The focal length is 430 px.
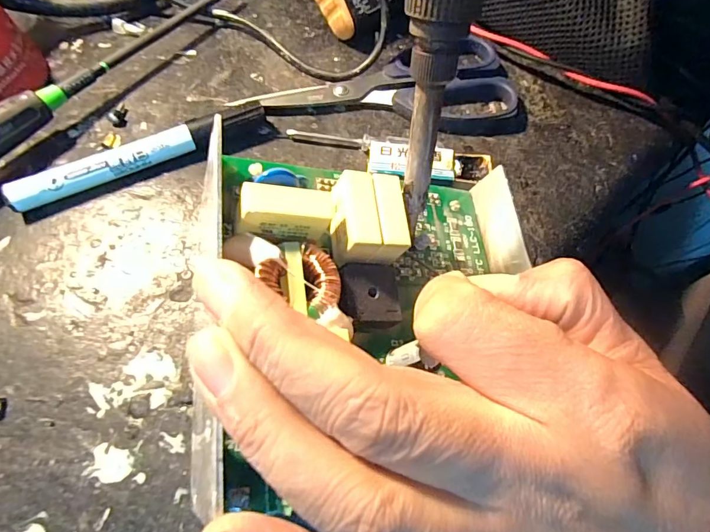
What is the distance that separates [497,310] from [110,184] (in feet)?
0.724

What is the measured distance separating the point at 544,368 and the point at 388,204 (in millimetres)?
68

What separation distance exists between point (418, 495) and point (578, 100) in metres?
0.293

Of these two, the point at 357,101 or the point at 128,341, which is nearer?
the point at 128,341

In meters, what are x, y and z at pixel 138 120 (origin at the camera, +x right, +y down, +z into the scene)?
(-0.133, -0.089, 0.261)

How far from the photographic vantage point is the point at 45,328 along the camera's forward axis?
19.6 centimetres

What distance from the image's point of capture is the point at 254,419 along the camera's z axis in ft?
0.274

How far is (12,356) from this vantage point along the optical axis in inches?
7.48

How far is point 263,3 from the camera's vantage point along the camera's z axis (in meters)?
0.321

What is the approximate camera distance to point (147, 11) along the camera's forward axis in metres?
0.304

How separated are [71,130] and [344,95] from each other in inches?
6.53

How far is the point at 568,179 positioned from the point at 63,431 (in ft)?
0.951

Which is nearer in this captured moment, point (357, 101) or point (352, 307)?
point (352, 307)

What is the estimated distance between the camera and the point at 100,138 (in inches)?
9.94

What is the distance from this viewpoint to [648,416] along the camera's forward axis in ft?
0.302

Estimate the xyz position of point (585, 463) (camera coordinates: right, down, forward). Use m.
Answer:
(0.048, 0.041, 0.090)

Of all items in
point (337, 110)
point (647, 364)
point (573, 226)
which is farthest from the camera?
point (337, 110)

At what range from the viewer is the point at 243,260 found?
12.1 centimetres

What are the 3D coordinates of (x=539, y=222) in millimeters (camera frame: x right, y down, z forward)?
(104, -25, 244)

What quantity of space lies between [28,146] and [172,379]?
0.559 feet

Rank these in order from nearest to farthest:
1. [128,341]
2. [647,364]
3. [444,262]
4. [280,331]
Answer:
[280,331]
[647,364]
[444,262]
[128,341]

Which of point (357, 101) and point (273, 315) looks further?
point (357, 101)

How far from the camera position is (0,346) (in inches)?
7.52
